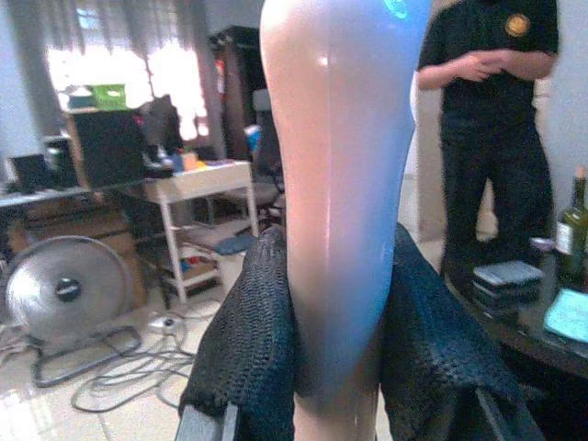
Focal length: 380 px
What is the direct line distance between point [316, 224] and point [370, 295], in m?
approximately 0.016m
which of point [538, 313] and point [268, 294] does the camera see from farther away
point [538, 313]
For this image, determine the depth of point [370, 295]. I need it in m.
approximately 0.065m
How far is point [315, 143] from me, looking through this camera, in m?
approximately 0.058m
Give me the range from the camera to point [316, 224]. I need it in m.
approximately 0.061m
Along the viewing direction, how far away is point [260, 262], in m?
approximately 0.073m
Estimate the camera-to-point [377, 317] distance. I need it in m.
approximately 0.068m
